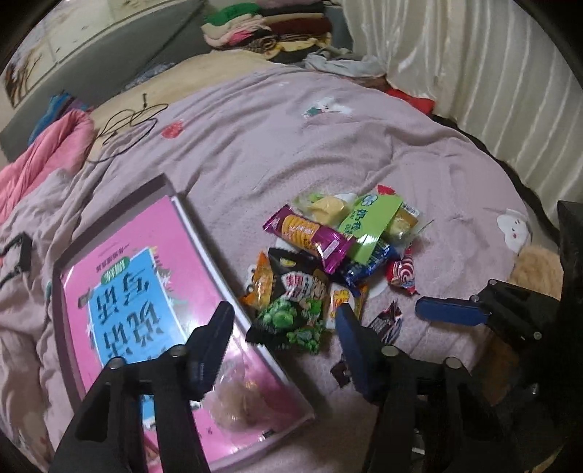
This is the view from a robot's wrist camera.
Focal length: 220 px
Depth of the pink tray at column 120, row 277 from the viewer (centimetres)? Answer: 20.3
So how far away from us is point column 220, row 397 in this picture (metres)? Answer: 0.122
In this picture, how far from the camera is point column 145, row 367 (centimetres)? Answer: 6.5
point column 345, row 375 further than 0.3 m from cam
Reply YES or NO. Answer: NO.
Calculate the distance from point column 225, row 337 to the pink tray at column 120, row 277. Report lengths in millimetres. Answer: 193
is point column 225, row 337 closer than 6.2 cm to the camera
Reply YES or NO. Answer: NO.
